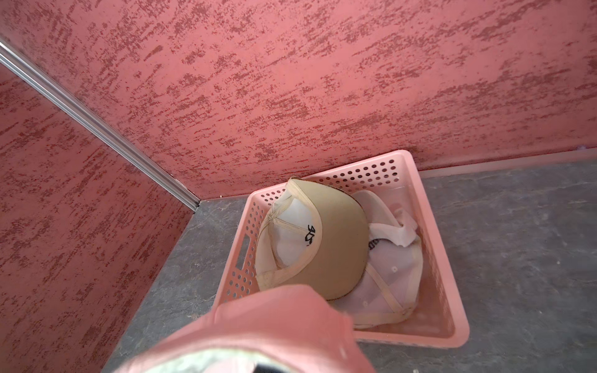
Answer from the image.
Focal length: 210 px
Say the depth of the beige-and-white cap. [inches] 16.1 inches.
Looking at the image, is the pink basket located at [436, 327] situated on the gripper's left or right? Right.
How far away along the pointing direction is the pink basket from the gripper fingertips, in inches? 3.7 inches.
